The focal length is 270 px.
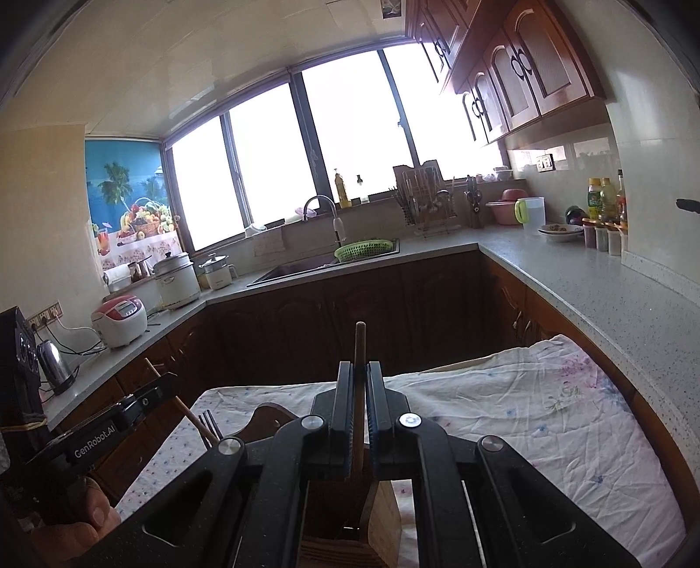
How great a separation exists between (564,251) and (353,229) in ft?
4.215

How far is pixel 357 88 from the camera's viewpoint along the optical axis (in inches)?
60.96

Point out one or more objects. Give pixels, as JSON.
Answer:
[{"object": "rice cooker", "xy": [118, 318]}, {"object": "grey desk", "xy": [590, 288]}]

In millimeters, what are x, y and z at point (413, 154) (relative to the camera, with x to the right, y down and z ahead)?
(413, -1045, 1707)

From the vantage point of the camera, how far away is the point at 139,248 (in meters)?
1.458

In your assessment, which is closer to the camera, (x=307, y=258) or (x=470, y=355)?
(x=470, y=355)

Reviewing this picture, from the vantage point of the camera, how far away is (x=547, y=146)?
3.415ft

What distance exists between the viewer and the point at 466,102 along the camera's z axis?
1.290 m

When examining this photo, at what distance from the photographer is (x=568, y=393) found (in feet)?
0.876

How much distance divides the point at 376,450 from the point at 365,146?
201.1cm

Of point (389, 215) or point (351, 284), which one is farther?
point (389, 215)

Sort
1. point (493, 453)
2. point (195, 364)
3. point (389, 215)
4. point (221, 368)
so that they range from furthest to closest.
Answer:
point (389, 215), point (221, 368), point (195, 364), point (493, 453)

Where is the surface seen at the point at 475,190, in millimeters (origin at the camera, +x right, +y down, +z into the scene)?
(732, -669, 1444)

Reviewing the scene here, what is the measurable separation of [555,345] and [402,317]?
95.1 cm

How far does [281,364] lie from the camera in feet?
4.933

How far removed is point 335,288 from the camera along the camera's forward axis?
1295mm

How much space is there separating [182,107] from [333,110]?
1.239 m

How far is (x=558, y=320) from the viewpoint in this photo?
1.452 feet
